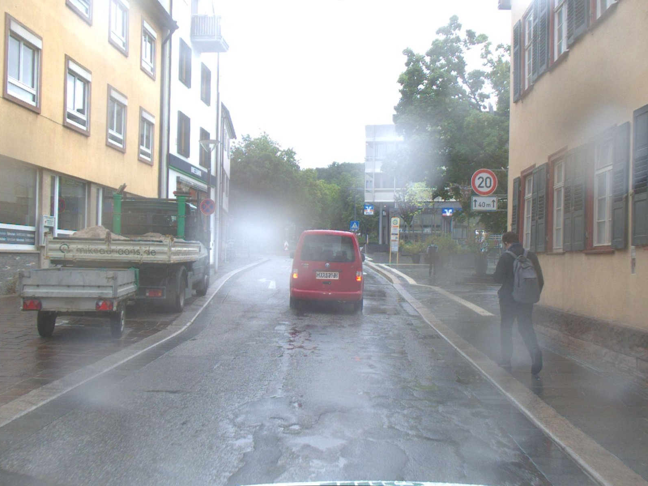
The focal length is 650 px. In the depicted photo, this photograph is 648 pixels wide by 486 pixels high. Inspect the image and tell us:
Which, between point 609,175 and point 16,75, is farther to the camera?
point 16,75

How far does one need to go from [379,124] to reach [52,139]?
2417 inches

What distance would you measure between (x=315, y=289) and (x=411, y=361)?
227 inches

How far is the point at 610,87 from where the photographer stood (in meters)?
8.76

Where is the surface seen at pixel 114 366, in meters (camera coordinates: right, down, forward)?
(-2.91, 1.63, 9.18)

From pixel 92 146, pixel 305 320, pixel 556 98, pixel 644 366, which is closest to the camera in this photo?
pixel 644 366

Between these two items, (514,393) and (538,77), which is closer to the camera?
(514,393)

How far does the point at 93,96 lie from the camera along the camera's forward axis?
67.4 feet

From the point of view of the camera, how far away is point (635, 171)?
784 cm

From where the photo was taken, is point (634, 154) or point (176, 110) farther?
point (176, 110)

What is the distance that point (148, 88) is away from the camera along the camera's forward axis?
2567cm

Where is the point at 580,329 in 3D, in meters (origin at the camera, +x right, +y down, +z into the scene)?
(3.75, 1.21, 9.48)

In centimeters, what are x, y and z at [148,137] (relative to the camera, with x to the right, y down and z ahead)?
(-711, -407, 2655)

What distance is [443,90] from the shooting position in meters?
19.7

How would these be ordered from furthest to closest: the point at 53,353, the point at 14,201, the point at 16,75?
the point at 14,201, the point at 16,75, the point at 53,353

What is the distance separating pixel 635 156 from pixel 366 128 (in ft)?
231

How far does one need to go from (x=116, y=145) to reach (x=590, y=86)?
16924 mm

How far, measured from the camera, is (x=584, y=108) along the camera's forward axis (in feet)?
32.5

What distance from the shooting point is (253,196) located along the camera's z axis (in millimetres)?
61189

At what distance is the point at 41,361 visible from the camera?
884cm

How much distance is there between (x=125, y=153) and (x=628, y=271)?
752 inches

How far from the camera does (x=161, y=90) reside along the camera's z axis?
27389 millimetres

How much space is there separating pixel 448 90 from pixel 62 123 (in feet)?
36.7
